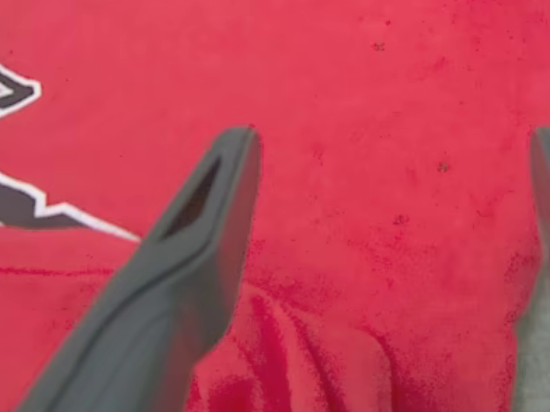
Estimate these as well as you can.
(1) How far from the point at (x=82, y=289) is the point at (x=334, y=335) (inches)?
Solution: Roughly 3 inches.
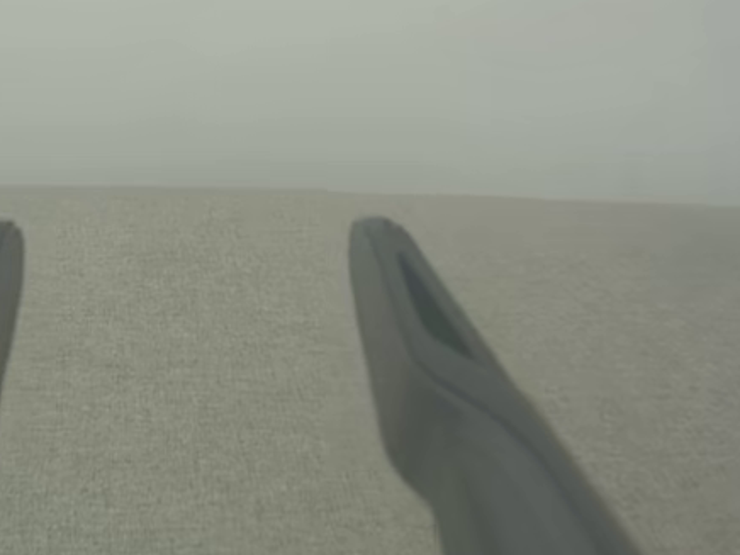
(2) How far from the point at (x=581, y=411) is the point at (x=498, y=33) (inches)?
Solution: Roughly 16 inches.
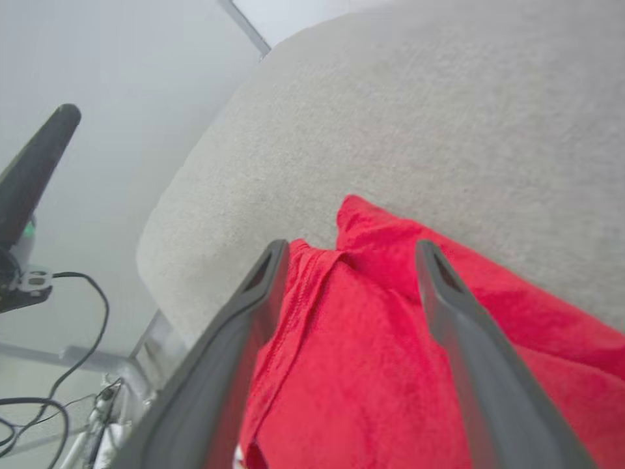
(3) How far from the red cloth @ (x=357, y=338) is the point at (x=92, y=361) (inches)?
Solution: Roughly 42 inches.
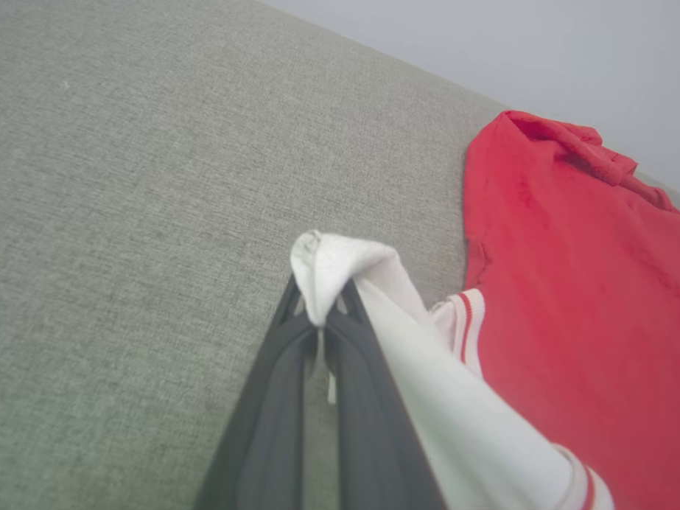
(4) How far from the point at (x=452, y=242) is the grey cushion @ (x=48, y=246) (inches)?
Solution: Roughly 8 inches.
